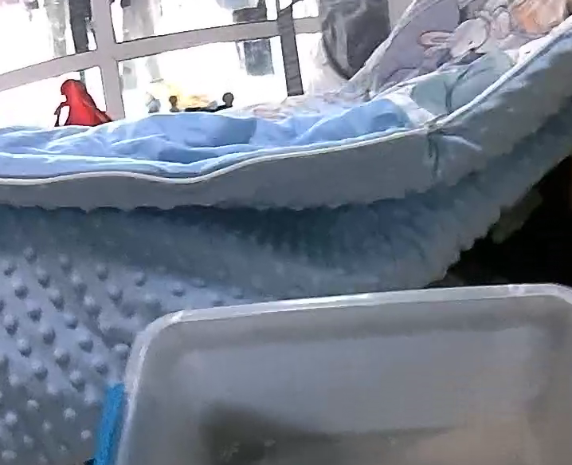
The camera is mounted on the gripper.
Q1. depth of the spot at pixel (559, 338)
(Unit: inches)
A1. The depth is 12.7 in.

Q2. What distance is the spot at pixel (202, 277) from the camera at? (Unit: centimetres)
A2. Roughly 40.9 cm from the viewpoint.

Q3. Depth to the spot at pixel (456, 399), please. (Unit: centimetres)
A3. Depth: 38.0 cm.

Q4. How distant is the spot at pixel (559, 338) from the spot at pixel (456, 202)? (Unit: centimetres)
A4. My estimate is 17.3 cm.

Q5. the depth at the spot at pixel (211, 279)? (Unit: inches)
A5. About 16.2 in.

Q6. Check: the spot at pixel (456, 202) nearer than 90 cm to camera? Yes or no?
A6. yes

